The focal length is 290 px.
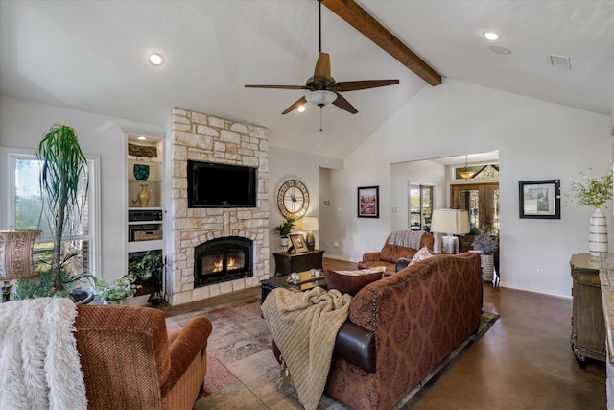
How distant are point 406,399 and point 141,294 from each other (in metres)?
3.90

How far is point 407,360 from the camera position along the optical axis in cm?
208

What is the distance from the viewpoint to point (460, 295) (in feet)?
9.02

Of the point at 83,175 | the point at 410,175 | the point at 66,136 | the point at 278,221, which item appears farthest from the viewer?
the point at 410,175

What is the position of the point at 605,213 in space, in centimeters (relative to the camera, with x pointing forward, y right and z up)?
(418, 431, -12)

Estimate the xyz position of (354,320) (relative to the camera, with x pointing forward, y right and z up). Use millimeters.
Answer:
(1876, 308, -746)

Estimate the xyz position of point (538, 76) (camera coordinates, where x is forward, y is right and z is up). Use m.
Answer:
(3.53, 2.82, 1.57)

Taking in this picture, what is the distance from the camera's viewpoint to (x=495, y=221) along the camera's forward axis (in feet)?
26.0

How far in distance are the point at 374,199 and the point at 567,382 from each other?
4.94 m

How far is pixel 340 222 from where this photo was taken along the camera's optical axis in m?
7.82

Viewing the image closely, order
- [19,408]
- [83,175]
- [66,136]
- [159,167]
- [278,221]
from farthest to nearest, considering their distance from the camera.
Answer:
[278,221] → [159,167] → [83,175] → [66,136] → [19,408]

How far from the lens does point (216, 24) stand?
3.23m

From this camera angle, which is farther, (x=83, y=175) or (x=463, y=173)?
(x=463, y=173)

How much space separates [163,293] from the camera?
14.6ft

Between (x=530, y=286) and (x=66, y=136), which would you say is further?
(x=530, y=286)

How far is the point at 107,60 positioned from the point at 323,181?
18.7 ft

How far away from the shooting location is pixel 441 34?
10.6 feet

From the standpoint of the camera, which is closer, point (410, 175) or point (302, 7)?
point (302, 7)

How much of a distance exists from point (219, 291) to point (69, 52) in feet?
11.9

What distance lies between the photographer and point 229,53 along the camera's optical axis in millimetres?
3625

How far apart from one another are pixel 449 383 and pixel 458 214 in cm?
275

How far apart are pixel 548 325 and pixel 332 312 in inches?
124

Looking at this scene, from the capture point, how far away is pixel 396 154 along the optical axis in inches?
258
